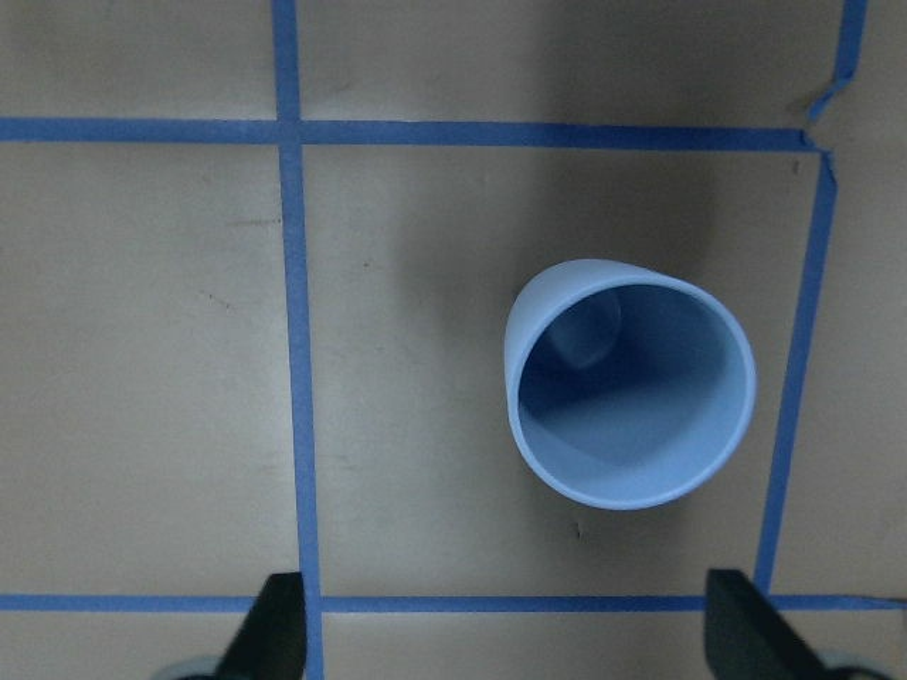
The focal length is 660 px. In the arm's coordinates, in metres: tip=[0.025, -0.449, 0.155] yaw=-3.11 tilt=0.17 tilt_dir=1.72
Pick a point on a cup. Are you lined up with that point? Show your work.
Cup: at (631, 367)
Going straight down, the gripper lands at: (476, 373)
Error right in the picture ≈ 0.069 m
Error up in the picture ≈ 0.008 m
Picture right, in the arm's axes = (cos(yaw), sin(yaw)) = (cos(-3.11), sin(-3.11)) = (-1.000, -0.032)
Picture up, in the arm's axes = (-sin(yaw), cos(yaw)) = (0.032, -1.000)
Move = error right × picture right + error up × picture up = 0.069 × (-1.000, -0.032) + 0.008 × (0.032, -1.000) = (-0.069, -0.010) m
Goal = tip + move = (0.025, -0.449) + (-0.069, -0.010) = (-0.044, -0.459) m
Distance to move = √((-0.069)² + (-0.010)²) = 0.070 m
Lined up (within 0.02 m)? 0.070 ≥ 0.02, so no
